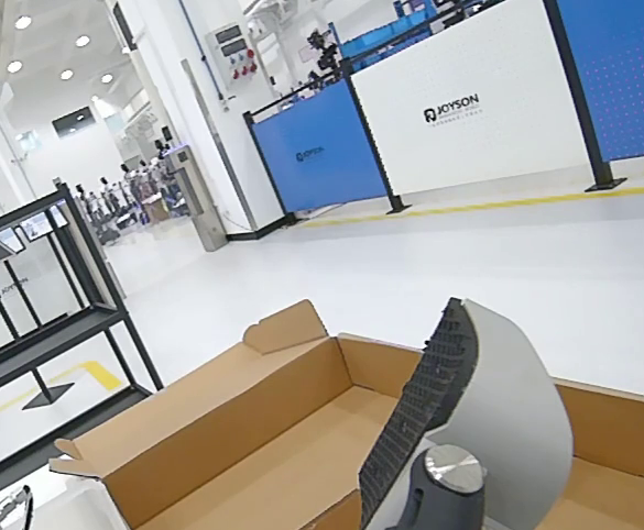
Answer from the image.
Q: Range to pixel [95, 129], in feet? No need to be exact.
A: Pixel [95, 129] sits about 17 ft away.
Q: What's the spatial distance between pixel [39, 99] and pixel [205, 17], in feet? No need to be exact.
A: Straight line: 9 ft.
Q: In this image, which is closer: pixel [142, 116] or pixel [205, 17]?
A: The nearer one is pixel [205, 17].
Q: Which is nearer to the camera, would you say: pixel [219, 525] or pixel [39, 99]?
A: Pixel [219, 525], I think.
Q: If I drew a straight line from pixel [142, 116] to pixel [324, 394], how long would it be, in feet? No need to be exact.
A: approx 17 ft
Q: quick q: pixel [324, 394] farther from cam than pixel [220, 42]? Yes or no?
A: No.
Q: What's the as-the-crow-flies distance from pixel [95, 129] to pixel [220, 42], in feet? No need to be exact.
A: Around 7 ft.
